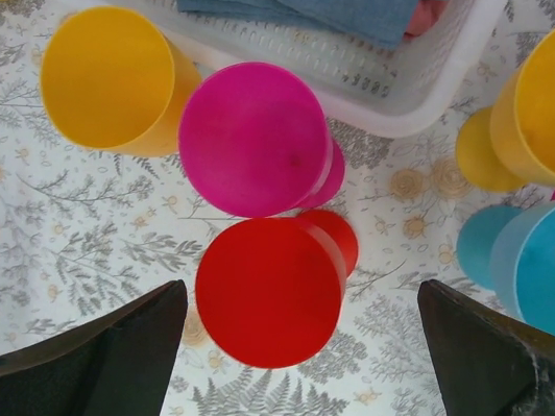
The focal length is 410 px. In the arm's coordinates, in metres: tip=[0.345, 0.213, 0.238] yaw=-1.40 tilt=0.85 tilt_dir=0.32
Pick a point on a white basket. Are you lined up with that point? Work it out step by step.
White basket: pixel (390, 94)
Going straight down, the gripper lands at: (325, 268)
Error right in the picture: about 0.038 m
Error up in the picture: about 0.136 m
Picture right, in the arm's axes = (cos(yaw), sin(yaw)) = (cos(-1.40), sin(-1.40)) = (0.170, -0.985)
Picture up, in the arm's axes = (-sin(yaw), cos(yaw)) = (0.985, 0.170)
Move = error right * picture right + error up * picture up = 0.038 * (0.170, -0.985) + 0.136 * (0.985, 0.170) = (0.140, -0.014) m
New position = tip + move = (0.345, 0.213) + (0.140, -0.014) = (0.485, 0.199) m
Distance to move = sqrt(0.140^2 + (-0.014)^2) = 0.141 m
Lined up (within 0.02 m)? 0.141 >= 0.02, so no
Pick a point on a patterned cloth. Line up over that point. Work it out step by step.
Patterned cloth: pixel (75, 229)
Going straight down, the gripper lands at: (325, 268)
Error right in the picture: about -0.284 m
Error up in the picture: about 0.016 m
Picture right, in the arm's axes = (cos(yaw), sin(yaw)) = (cos(-1.40), sin(-1.40)) = (0.170, -0.985)
Picture up, in the arm's axes = (-sin(yaw), cos(yaw)) = (0.985, 0.170)
Move = error right * picture right + error up * picture up = -0.284 * (0.170, -0.985) + 0.016 * (0.985, 0.170) = (-0.033, 0.282) m
New position = tip + move = (0.345, 0.213) + (-0.033, 0.282) = (0.312, 0.495) m
Distance to move = sqrt((-0.033)^2 + 0.282^2) = 0.284 m
Lined up before the move (within 0.02 m)? 0.284 >= 0.02, so no
